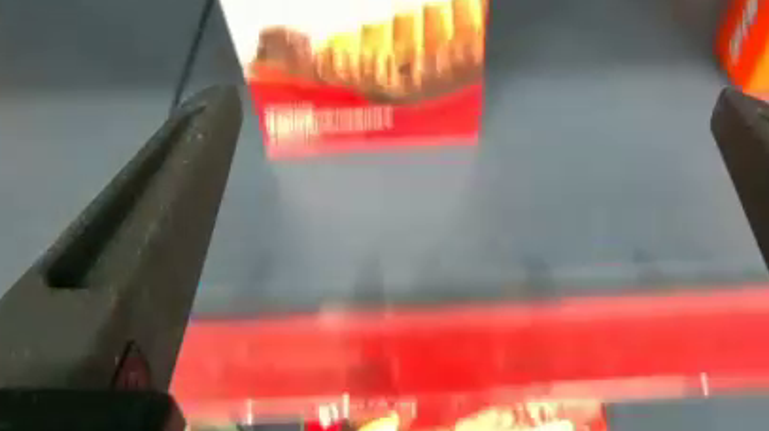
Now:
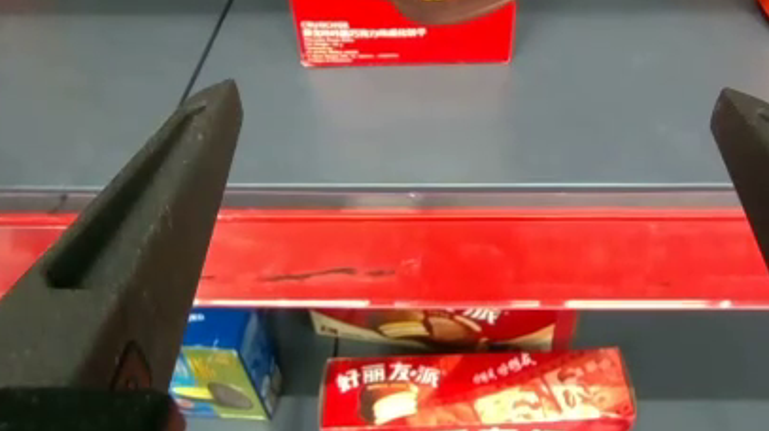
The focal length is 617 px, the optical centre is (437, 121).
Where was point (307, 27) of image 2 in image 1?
[269, 113]
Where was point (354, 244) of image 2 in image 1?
[330, 351]
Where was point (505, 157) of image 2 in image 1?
[478, 251]
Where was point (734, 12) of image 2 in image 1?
[698, 64]
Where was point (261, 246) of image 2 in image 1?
[235, 357]
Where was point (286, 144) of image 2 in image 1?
[254, 246]
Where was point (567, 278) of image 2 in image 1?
[546, 368]
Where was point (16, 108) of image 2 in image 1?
out of view
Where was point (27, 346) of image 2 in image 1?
on the gripper
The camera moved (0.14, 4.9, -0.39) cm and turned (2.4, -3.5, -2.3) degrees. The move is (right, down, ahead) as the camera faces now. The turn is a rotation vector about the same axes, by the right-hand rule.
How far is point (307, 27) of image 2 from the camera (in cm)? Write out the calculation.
Same point in image 1: (269, 113)
Lens distortion: small
With the camera's turn undone = (269, 113) rotated by (-2.4, 3.5, 2.3) degrees = (309, 133)
Disparity in y = 133 - 27 = 106 px
Pixels from centre = 133 - 121 = 12 px
Depth = (focal length * move down - pixels from centre * move ahead) / disparity = (617 * 4.9 - 12 * (-0.39)) / 106 = (3023.3 - (-4.68)) / 106 = 3027.98 / 106 = 28.6 cm
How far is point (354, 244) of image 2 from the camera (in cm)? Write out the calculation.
Same point in image 1: (330, 351)
Lens distortion: small
With the camera's turn undone = (330, 351) rotated by (-2.4, 3.5, 2.3) degrees = (357, 375)
Disparity in y = 375 - 244 = 131 px
Pixels from centre = 375 - 121 = 254 px
Depth = (focal length * move down - pixels from centre * move ahead) / disparity = (617 * 4.9 - 254 * (-0.39)) / 131 = (3023.3 - (-99.06)) / 131 = 3122.36 / 131 = 23.8 cm
